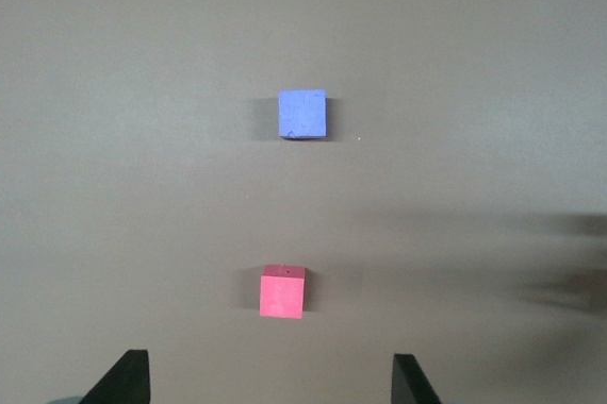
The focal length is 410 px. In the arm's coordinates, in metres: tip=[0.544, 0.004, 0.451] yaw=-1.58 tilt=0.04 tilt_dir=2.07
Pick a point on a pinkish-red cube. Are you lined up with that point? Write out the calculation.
Pinkish-red cube: pixel (283, 281)
Going straight down, the gripper lands at: (300, 230)
Offset right in the picture ≈ -0.023 m
Offset up in the picture ≈ -0.062 m
Picture right, in the arm's axes = (cos(yaw), sin(yaw)) = (cos(-1.58), sin(-1.58)) = (-0.009, -1.000)
Picture up, in the arm's axes = (-sin(yaw), cos(yaw)) = (1.000, -0.009)
Move = offset right × picture right + offset up × picture up = -0.023 × (-0.009, -1.000) + (-0.062) × (1.000, -0.009) = (-0.062, 0.024) m
Target = tip + move = (0.544, 0.004) + (-0.062, 0.024) = (0.482, 0.028) m
Distance to move = √((-0.062)² + 0.024²) = 0.066 m
Lined up (within 0.02 m)? 0.066 ≥ 0.02, so no
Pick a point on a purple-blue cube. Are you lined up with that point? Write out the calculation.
Purple-blue cube: pixel (301, 105)
Going straight down, the gripper lands at: (300, 230)
Offset right in the picture ≈ 0.007 m
Offset up in the picture ≈ 0.171 m
Picture right, in the arm's axes = (cos(yaw), sin(yaw)) = (cos(-1.58), sin(-1.58)) = (-0.009, -1.000)
Picture up, in the arm's axes = (-sin(yaw), cos(yaw)) = (1.000, -0.009)
Move = offset right × picture right + offset up × picture up = 0.007 × (-0.009, -1.000) + 0.171 × (1.000, -0.009) = (0.171, -0.009) m
Target = tip + move = (0.544, 0.004) + (0.171, -0.009) = (0.715, -0.005) m
Distance to move = √(0.171² + (-0.009)²) = 0.171 m
Lined up (within 0.02 m)? 0.171 ≥ 0.02, so no
